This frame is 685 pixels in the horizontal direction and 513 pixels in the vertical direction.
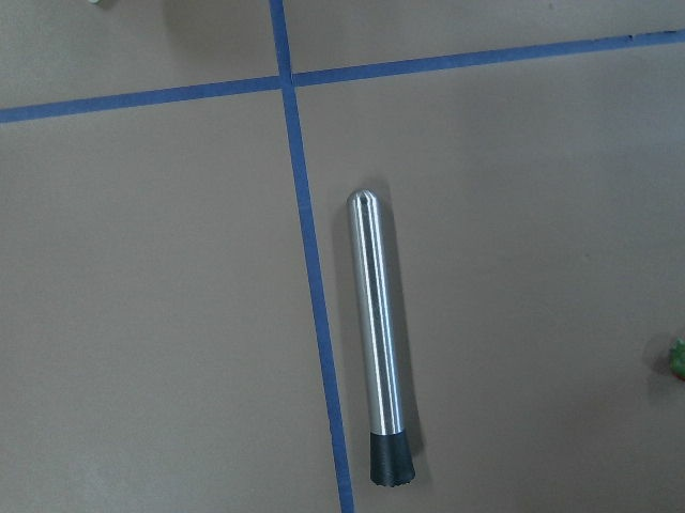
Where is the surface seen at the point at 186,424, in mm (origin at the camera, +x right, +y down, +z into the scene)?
(-114, 121, 362)

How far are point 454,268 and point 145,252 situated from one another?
8.93 inches

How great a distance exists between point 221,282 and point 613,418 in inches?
12.43

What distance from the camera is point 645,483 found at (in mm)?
384

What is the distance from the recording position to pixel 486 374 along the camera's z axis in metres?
0.375

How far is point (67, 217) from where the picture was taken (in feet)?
1.167

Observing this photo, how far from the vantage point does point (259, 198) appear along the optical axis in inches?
14.31

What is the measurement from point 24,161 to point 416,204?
0.284 m

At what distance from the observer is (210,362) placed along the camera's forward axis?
1.191 ft

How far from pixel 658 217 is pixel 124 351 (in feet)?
1.354

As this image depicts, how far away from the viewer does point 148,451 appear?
0.361 metres

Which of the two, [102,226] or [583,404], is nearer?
[102,226]

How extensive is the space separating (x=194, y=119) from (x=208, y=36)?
6.0 centimetres

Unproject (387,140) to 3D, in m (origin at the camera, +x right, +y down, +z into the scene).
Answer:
(0.033, -0.088, 0.369)

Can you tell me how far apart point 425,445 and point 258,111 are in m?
0.277

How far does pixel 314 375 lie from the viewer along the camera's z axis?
0.368 meters

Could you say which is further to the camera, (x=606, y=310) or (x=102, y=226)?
(x=606, y=310)

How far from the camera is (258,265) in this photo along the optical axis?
36.4 cm

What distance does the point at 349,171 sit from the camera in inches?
14.46

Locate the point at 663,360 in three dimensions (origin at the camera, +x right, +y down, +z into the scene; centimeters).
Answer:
(24.7, 7.8, 38.3)
